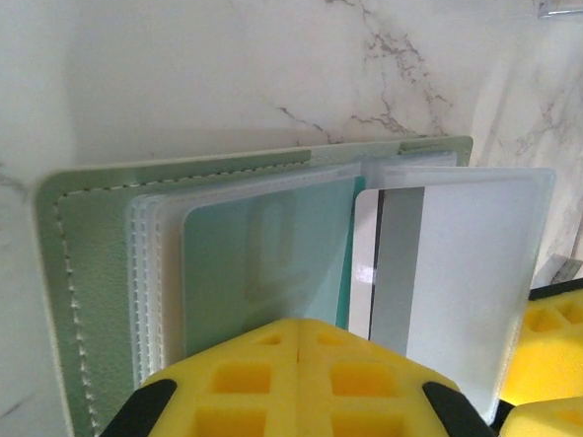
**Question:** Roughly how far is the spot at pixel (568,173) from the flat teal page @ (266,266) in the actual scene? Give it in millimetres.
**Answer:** 401 millimetres

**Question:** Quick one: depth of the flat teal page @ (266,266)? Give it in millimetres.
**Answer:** 81 millimetres

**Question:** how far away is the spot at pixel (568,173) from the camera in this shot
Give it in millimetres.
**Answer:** 369 millimetres

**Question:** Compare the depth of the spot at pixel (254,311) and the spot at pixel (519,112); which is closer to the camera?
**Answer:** the spot at pixel (254,311)

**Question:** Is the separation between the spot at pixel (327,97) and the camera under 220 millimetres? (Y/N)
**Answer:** Y

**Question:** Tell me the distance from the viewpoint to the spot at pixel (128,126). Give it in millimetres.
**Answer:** 67 millimetres

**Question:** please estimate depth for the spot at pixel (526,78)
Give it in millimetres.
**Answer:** 210 millimetres

